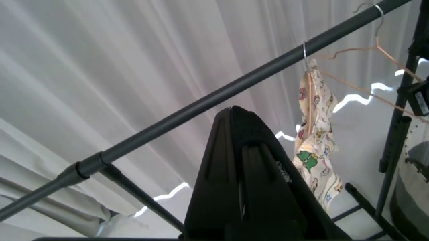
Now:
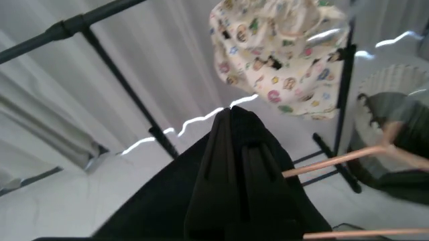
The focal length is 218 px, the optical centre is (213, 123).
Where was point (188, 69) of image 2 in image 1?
[201, 125]
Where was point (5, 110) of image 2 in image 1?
[8, 194]
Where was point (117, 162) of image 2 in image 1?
[130, 225]
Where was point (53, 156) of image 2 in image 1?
[61, 230]
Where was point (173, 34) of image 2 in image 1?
[184, 94]
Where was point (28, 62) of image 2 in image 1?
[30, 143]
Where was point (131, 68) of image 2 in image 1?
hidden
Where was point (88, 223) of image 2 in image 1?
out of view
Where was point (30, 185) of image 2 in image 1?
out of view
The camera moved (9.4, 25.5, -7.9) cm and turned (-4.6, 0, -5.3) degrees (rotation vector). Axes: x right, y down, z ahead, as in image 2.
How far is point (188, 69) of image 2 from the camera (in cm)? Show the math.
In image 1: (201, 125)
Lens distortion: small
Corrected for the turn = (201, 125) rotated by (4.6, 0, 5.3) degrees = (202, 106)
Shift in y = 106 − 69 = 37 px
Pixels from centre = 106 − 123 = -17 px
Depth = (focal length × move down − pixels from centre × move ahead) ÷ shift = (218 × 25.5 − (-17) × (-7.9)) ÷ 37 = (5559 − 134.3) ÷ 37 = 5424.7 ÷ 37 = 146.6 cm
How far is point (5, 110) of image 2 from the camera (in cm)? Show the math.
In image 1: (8, 194)
Lens distortion: too large to triangulate
Depth by eye ≈ 122.3 cm
